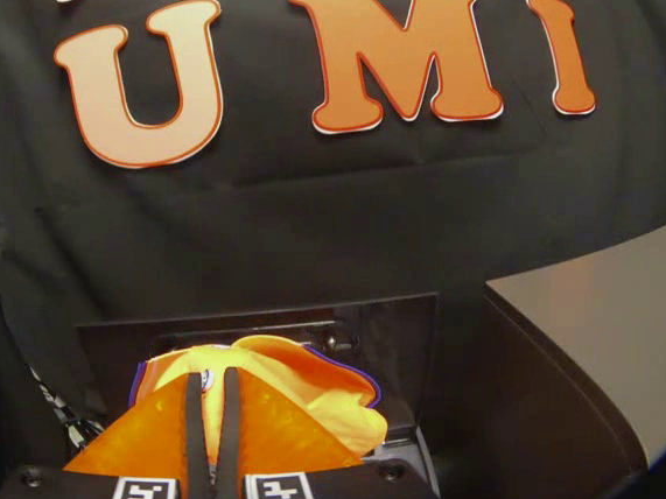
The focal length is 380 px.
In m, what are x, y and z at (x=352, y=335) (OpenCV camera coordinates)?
(0.024, 0.101, 0.390)

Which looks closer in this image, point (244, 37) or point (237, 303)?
point (244, 37)

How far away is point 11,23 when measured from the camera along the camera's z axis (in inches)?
17.45

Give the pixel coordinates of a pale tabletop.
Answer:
(632, 322)

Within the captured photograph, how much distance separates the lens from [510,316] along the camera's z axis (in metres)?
0.342

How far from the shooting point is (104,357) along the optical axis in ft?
1.199

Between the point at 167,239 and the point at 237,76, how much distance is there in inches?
14.71

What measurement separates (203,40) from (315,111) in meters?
0.244

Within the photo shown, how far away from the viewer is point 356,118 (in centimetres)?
62.9

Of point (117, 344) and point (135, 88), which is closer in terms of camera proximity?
point (117, 344)

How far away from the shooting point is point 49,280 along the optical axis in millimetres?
662

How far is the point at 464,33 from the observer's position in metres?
0.597

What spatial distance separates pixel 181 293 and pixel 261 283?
0.546ft

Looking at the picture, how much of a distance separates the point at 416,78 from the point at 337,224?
338 mm

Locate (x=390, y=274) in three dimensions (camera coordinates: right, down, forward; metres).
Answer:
(0.114, 0.056, 0.742)

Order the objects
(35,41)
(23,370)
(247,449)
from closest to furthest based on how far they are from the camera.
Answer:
(247,449)
(35,41)
(23,370)

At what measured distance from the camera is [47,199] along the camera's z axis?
616 millimetres

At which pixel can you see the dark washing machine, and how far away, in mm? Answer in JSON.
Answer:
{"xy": [388, 334], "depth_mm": 395}

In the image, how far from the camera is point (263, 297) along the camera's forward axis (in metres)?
0.733
